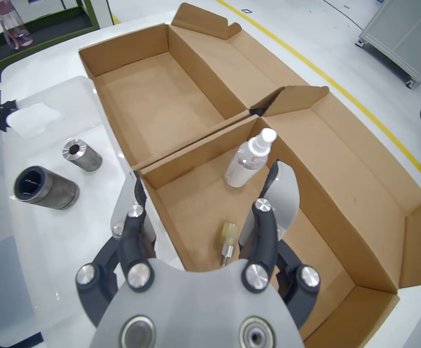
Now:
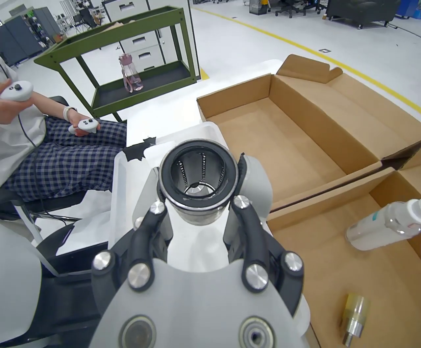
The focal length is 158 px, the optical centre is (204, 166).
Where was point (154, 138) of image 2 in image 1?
[14, 102]
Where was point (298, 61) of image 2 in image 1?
[192, 11]
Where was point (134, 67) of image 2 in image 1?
[18, 16]
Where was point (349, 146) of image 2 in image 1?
[228, 99]
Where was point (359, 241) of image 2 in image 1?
[231, 179]
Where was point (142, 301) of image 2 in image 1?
on the gripper
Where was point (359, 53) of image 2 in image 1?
[279, 17]
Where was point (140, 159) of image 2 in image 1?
[4, 130]
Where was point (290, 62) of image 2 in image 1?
[184, 11]
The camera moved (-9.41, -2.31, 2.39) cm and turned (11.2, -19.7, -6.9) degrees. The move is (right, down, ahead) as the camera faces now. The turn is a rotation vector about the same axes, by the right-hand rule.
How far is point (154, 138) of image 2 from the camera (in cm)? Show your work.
Same point in image 1: (14, 102)
Lens distortion: too large to triangulate
Depth by eye ≈ 28.6 cm
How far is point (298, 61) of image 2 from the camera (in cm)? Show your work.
Same point in image 1: (192, 11)
Lens distortion: too large to triangulate
Depth by eye ≈ 38.6 cm
